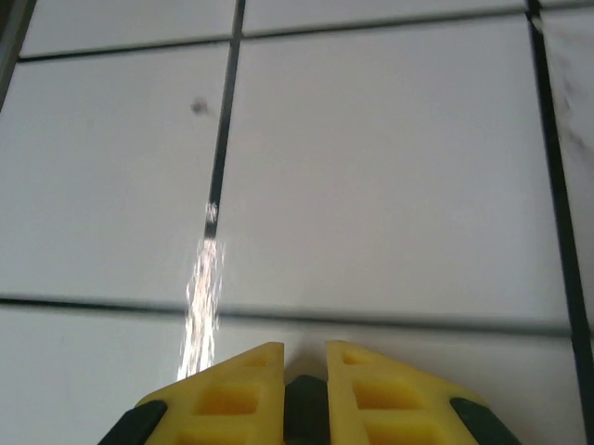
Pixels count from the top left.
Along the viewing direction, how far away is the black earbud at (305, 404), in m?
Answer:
0.093 m.
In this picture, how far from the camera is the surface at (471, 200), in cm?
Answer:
10.3 cm.
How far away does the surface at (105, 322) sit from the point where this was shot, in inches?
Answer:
4.5 in.
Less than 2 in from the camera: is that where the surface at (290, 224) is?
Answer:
No.
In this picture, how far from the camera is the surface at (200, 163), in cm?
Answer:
12.3 cm.
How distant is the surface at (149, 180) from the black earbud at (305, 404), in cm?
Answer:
8.7 cm.
